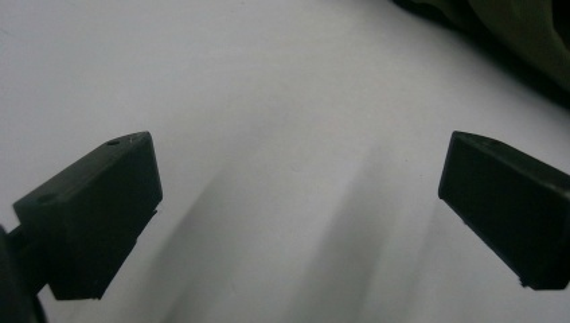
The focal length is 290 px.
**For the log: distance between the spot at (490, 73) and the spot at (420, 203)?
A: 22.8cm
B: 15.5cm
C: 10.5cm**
C

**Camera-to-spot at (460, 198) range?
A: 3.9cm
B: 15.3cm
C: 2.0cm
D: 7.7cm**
D

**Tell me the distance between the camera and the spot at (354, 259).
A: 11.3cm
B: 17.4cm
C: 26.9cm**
A

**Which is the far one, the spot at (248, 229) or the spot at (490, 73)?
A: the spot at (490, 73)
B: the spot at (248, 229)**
A

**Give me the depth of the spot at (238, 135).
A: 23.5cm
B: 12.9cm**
B

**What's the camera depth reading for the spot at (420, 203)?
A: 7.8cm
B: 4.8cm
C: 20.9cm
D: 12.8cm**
D

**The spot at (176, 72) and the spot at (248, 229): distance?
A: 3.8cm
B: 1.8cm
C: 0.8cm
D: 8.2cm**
D

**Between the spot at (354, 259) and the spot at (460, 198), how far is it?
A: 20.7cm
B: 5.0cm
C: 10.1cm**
B

